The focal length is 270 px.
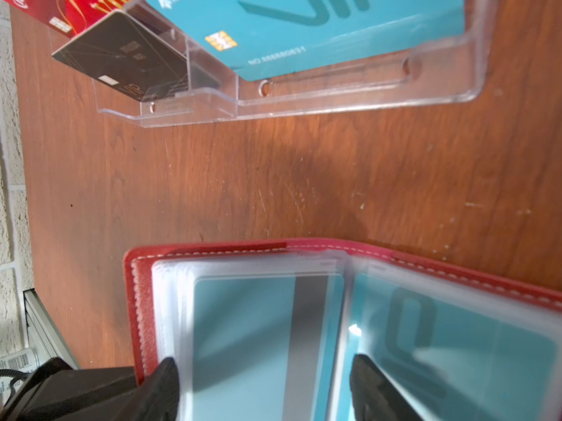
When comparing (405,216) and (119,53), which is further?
(119,53)

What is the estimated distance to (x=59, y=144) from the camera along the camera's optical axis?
0.31m

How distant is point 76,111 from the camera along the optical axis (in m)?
0.27

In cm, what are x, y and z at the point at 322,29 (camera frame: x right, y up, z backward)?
(1.3, 5.4, -8.9)

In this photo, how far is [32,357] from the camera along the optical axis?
532mm

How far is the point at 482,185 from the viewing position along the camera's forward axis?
0.09 metres

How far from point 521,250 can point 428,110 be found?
4.8 cm

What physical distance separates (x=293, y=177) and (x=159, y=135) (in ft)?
0.38

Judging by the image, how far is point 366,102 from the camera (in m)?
0.10

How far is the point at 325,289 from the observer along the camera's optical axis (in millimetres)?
99

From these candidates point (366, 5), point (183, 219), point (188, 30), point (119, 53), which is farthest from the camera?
point (183, 219)

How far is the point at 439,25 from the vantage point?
0.08 m

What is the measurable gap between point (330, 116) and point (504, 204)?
6.4 centimetres

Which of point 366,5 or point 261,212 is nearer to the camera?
point 366,5

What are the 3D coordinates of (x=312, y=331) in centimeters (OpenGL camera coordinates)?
(1.1, -4.2, -10.0)

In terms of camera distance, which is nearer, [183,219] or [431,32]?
[431,32]

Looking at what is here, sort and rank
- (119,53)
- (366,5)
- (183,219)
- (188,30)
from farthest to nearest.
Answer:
(183,219) → (119,53) → (188,30) → (366,5)

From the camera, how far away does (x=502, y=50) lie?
8.1cm

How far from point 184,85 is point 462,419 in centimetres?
17.9

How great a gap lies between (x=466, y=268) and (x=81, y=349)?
441mm

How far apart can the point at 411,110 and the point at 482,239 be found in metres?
0.04

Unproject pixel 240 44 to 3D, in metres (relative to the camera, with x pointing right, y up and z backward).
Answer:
(-0.016, 0.059, -0.103)

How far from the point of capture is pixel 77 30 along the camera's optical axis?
0.474 feet
